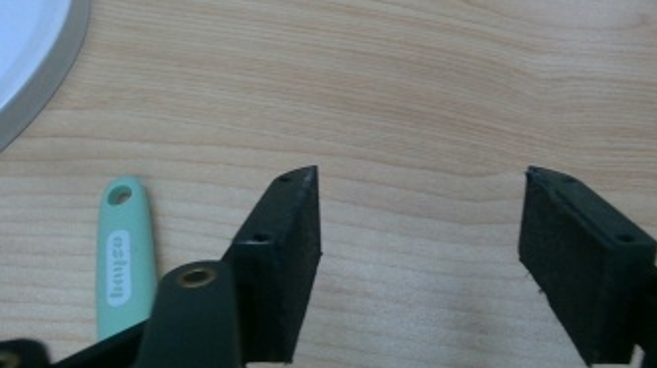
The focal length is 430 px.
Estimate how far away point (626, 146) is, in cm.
16.6
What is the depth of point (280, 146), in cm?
16.4
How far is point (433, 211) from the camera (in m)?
0.152
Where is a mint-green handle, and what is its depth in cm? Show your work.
Location: (124, 254)
Edges: (97, 258), (154, 258)
Size in the image = 154 − 97 = 57 px
Real size ≈ 1.7 cm
Depth = focal length × real size / size in the image = 430 × 1.7 / 57 = 12.8 cm
